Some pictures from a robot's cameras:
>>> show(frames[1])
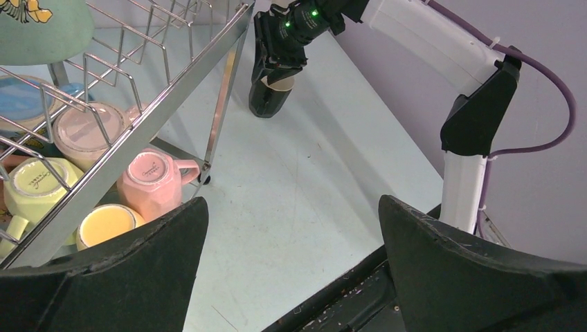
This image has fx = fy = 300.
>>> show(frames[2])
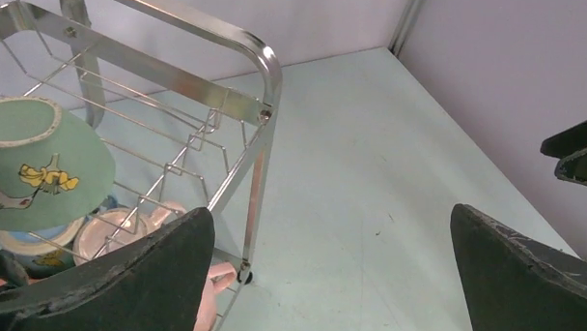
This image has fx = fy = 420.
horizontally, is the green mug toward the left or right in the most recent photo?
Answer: Left.
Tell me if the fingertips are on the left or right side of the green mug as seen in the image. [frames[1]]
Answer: Right.
